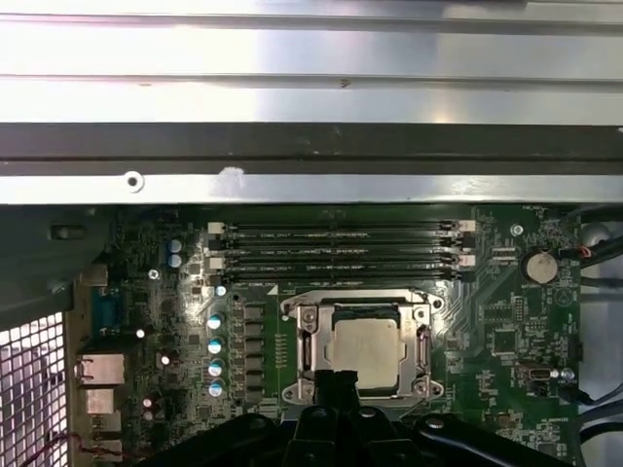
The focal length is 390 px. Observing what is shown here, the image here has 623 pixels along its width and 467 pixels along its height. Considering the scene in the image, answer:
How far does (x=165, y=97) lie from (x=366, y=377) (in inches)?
8.81

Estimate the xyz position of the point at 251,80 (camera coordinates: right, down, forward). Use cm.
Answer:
(-3.9, -10.7, 26.1)

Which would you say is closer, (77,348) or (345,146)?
(345,146)

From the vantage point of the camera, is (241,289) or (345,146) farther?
(241,289)

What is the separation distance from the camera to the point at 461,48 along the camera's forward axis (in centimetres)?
26.7

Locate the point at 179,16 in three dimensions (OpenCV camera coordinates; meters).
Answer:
(-0.087, -0.149, 0.256)

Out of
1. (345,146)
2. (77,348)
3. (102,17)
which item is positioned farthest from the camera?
(102,17)

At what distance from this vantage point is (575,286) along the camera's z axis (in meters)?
0.25

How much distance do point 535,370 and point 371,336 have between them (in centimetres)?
10.6

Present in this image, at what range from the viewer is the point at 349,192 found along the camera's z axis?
9.1cm

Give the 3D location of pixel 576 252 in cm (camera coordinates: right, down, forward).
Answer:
(16.5, 0.9, 23.5)

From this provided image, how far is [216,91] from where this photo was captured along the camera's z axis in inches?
10.26

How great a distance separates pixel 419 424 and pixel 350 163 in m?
0.07

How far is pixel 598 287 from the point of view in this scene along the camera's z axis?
0.27 meters

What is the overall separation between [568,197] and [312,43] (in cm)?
21.7

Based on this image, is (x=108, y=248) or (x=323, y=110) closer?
(x=108, y=248)

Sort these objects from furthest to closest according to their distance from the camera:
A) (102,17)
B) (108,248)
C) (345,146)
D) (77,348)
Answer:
(102,17)
(108,248)
(77,348)
(345,146)

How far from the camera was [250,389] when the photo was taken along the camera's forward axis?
0.774ft

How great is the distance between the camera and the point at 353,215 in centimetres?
24.0

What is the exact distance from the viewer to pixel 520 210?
0.24m

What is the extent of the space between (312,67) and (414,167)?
0.654 ft

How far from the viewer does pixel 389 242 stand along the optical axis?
241 mm

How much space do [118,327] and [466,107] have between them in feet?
0.89
